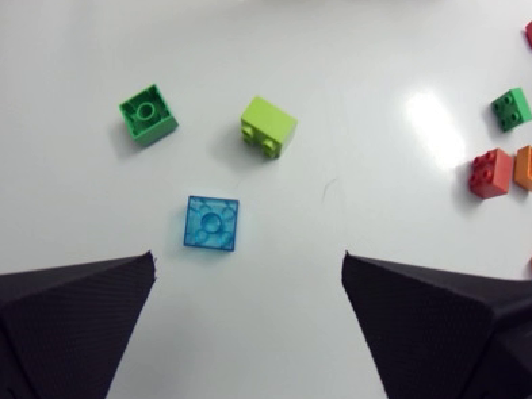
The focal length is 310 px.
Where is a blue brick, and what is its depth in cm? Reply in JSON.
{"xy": [210, 222], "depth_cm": 18.6}
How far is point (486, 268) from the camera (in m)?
0.191
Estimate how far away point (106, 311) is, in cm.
7.2
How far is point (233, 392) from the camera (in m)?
0.185
